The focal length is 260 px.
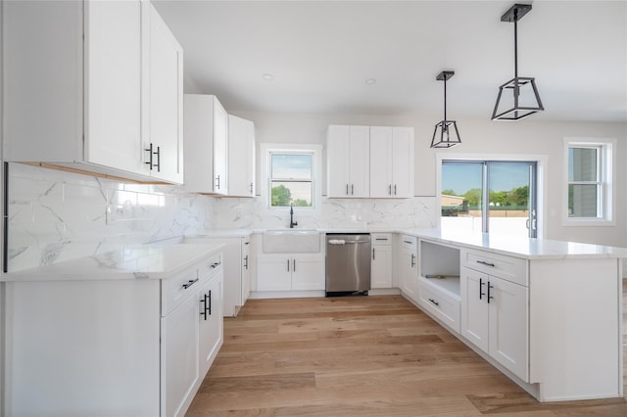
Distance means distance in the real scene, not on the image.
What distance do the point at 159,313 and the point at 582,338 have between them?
2.38m

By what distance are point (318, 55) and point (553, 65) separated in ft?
7.77

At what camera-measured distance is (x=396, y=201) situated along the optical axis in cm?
405

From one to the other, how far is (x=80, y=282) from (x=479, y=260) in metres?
2.41

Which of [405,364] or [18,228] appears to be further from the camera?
[405,364]

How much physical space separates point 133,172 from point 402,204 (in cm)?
360

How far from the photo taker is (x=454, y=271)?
10.1ft

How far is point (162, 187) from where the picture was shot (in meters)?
2.31

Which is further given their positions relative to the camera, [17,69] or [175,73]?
[175,73]

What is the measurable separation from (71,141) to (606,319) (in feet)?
9.68

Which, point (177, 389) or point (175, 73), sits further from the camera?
point (175, 73)

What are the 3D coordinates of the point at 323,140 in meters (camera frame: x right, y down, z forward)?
(0.16, -1.05, 3.99)

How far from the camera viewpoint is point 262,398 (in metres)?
1.59

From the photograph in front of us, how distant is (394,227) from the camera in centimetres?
400

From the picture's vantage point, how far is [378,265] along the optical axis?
349 centimetres

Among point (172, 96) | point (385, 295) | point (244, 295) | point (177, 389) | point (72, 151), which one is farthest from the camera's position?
point (385, 295)

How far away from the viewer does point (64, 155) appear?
1000 mm

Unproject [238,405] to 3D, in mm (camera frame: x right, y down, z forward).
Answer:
(-446, 1174, 1536)

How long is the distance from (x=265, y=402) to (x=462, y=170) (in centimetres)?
422

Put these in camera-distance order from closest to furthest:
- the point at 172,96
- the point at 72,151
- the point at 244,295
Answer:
the point at 72,151, the point at 172,96, the point at 244,295

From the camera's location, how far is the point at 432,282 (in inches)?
109

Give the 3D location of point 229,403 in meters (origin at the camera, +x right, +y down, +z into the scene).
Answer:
(-0.50, 1.17, 1.55)

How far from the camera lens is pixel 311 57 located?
8.03ft
